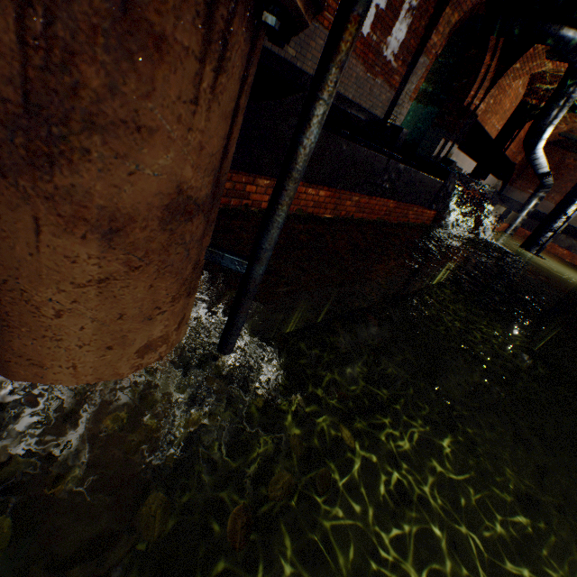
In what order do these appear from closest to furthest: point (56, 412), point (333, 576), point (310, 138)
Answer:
point (310, 138) < point (56, 412) < point (333, 576)

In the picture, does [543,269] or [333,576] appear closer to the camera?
[333,576]

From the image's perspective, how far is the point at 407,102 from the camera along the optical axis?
7.88 metres

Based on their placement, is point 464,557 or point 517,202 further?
point 517,202

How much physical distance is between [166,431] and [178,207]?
4693 millimetres

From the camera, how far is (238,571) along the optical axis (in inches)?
156

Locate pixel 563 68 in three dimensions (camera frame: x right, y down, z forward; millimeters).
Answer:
(9389, -7539, 9867)

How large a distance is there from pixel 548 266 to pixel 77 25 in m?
25.4

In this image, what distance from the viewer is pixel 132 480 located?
214 cm

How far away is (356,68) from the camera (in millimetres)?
6270

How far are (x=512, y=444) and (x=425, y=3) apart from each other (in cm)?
1169

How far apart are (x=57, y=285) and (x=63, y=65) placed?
2.06 ft

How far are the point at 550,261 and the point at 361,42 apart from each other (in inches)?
807

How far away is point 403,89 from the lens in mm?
7352

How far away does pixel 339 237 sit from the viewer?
19.0 feet

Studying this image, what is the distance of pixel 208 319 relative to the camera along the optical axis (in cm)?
476

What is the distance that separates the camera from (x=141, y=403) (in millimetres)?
1595

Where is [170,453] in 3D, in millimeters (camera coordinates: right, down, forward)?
(-1816, 2540, 4453)

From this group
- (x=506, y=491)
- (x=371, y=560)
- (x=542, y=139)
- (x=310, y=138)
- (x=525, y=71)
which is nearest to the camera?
(x=310, y=138)

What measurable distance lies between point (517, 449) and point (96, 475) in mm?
10918

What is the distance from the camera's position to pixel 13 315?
98 centimetres

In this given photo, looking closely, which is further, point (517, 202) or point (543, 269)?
point (517, 202)

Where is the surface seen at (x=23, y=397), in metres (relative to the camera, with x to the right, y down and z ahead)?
(-1.12, 0.46, 1.22)
